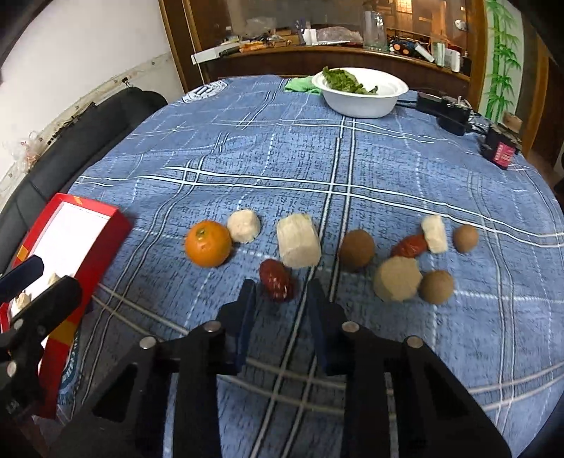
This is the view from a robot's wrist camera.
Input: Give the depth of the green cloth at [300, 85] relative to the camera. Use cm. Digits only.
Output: 36.5
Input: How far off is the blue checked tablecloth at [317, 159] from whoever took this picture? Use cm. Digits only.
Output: 20.8
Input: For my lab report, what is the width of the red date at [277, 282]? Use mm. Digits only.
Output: 16
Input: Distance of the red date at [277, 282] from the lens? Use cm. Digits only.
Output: 11.9
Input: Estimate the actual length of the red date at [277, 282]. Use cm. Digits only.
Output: 2.8
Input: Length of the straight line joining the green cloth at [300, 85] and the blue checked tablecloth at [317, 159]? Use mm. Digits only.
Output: 273
